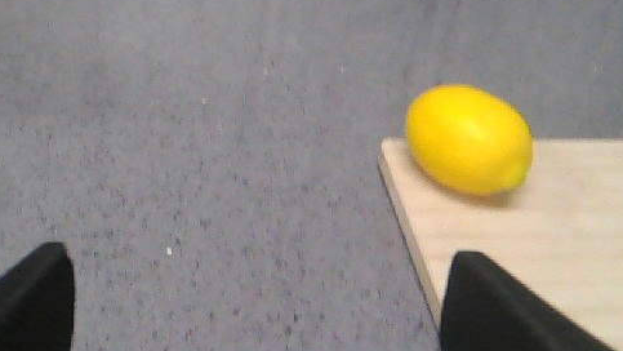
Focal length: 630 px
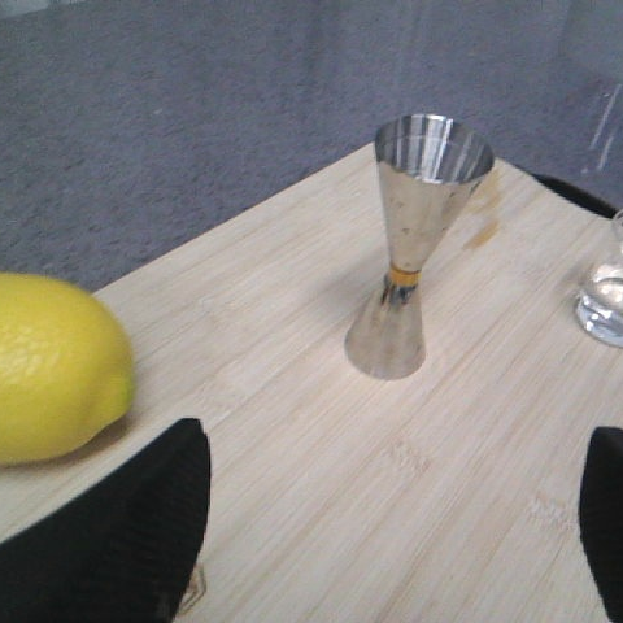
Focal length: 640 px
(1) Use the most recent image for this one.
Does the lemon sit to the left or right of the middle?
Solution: Left
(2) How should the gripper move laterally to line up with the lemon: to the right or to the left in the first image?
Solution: Right
